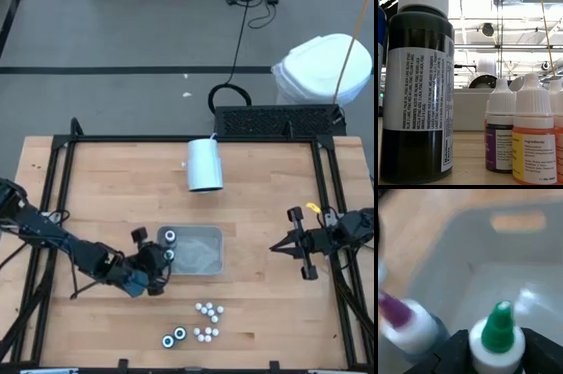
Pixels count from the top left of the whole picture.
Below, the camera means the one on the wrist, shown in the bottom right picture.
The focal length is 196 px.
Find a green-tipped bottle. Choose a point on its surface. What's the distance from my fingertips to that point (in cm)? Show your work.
Where the fingertips would meet: at (492, 333), depth ≈ 11.0 cm
Green-tipped bottle: at (498, 347), depth ≈ 8.2 cm
Ahead = object depth - fingertip depth = 8.2 - 11.0 = -2.8 cm
Right of the fingertips ≈ 0.0 cm
Down from the fingertips ≈ 0.1 cm
Total distance = sqrt(ahead^2 + right^2 + down^2) = sqrt((-2.8)^2 + 0.0^2 + 0.1^2) = 2.8 cm
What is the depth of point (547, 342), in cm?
8.5
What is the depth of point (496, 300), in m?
0.213
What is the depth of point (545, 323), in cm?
18.4
